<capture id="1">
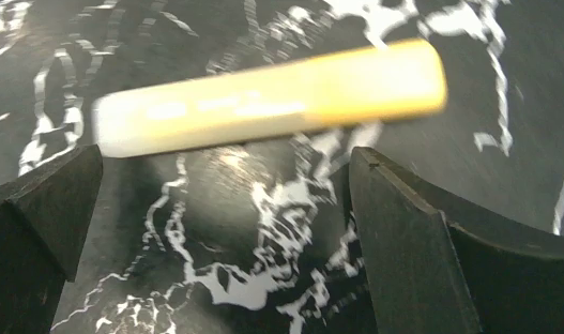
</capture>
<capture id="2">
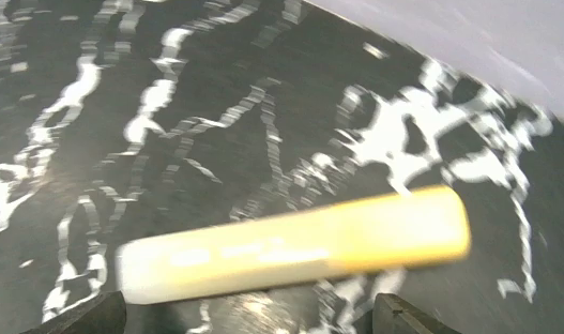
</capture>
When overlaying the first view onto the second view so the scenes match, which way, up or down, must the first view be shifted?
down
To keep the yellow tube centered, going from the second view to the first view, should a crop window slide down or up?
up
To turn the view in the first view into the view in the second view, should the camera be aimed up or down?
up
